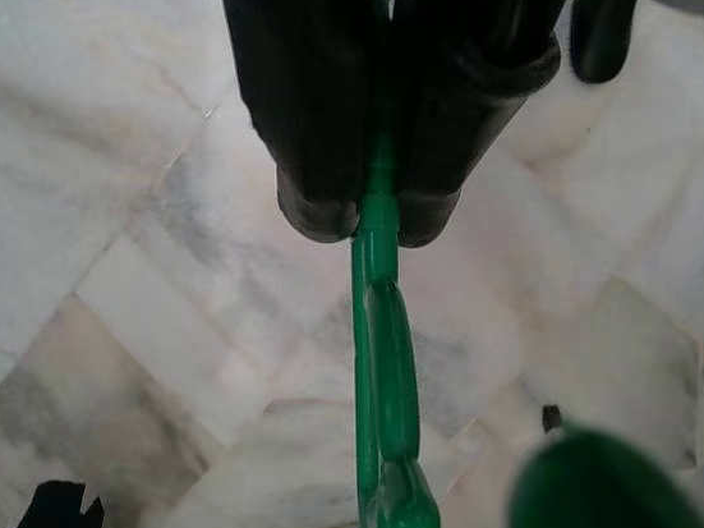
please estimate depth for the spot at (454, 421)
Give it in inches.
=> 28.5 inches.
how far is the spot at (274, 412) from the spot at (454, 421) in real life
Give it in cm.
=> 25.8 centimetres.
